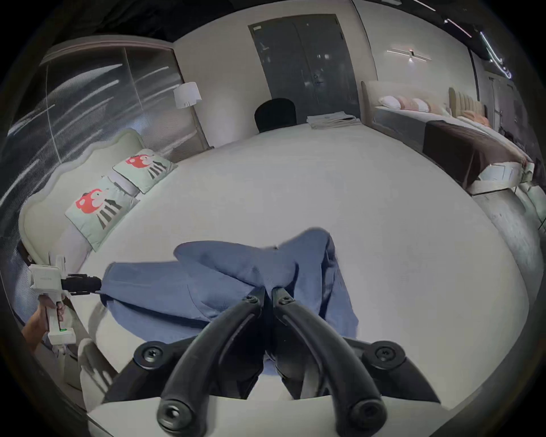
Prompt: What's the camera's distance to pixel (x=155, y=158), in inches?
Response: 40.1

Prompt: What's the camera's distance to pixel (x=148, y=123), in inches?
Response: 53.0

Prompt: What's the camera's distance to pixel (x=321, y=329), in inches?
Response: 2.5

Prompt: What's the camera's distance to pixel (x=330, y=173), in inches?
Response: 15.3

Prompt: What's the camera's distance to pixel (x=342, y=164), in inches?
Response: 16.1

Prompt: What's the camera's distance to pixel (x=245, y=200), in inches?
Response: 15.2

